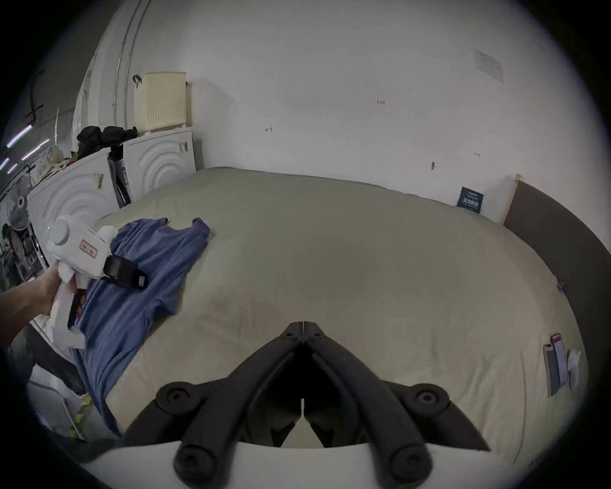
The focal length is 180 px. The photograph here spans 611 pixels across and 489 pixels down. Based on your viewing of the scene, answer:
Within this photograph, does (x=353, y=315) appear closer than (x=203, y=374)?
No

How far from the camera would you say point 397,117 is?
0.700 m

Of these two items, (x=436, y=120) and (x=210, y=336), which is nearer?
(x=210, y=336)

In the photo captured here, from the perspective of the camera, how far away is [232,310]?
236mm

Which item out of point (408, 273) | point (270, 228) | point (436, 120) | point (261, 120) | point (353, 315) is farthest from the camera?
point (261, 120)

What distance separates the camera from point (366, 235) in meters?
0.427

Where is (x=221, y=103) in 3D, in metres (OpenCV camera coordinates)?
(-0.586, -0.978, 0.916)

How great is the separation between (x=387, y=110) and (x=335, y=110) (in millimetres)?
276

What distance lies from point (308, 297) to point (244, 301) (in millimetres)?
96

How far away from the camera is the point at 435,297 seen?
0.869 feet

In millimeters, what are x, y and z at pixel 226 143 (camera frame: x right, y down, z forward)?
(-564, -720, 1074)

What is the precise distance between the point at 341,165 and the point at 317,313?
35.48 inches

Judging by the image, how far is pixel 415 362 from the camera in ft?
0.576

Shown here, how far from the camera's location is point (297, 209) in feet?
1.765

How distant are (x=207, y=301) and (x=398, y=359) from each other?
28.3 centimetres

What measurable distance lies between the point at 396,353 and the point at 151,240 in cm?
55.9

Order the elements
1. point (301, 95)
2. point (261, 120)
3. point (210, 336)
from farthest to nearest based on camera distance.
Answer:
point (261, 120)
point (301, 95)
point (210, 336)

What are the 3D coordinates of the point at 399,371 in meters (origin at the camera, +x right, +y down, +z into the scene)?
(0.117, 0.157, 0.170)

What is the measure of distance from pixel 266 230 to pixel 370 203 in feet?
1.329

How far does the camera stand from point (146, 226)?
40.7 centimetres

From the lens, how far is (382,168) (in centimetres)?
87.4

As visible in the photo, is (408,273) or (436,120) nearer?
(408,273)

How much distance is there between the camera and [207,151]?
3.775 ft
